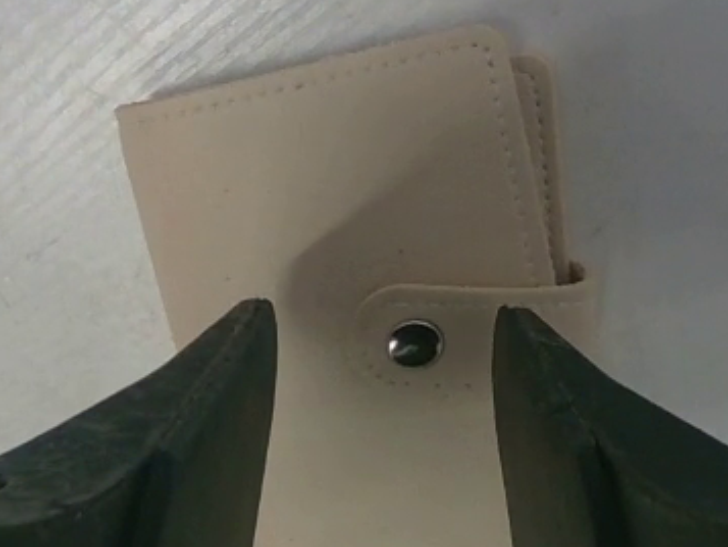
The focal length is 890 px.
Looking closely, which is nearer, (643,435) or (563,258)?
(643,435)

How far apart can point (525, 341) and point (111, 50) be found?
0.328 feet

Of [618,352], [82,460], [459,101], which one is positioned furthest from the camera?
[618,352]

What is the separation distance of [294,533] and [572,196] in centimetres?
9.3

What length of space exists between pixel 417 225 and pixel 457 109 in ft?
0.08

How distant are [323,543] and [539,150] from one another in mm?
96

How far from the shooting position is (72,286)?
18.9 centimetres

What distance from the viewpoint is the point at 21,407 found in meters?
0.20

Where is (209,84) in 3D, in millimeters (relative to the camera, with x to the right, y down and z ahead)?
(-30, -36, 170)

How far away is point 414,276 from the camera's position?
6.72 inches

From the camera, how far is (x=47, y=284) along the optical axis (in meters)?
0.19

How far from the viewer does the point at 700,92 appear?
0.525 ft

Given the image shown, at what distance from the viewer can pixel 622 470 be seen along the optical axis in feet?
0.25

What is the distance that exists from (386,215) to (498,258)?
0.075ft

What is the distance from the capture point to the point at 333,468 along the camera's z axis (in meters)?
0.19

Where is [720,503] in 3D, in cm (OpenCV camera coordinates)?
(2.7, 1.7, 6.7)

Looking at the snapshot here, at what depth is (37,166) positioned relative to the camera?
0.590 feet

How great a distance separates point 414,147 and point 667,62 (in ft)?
0.16

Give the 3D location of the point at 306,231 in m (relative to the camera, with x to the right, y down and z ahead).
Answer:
(-0.011, -0.008, 0.171)

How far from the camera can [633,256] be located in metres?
0.17

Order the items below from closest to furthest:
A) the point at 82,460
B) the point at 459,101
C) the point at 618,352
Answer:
the point at 82,460, the point at 459,101, the point at 618,352

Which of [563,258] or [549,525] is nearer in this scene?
[549,525]

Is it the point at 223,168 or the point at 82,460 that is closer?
the point at 82,460
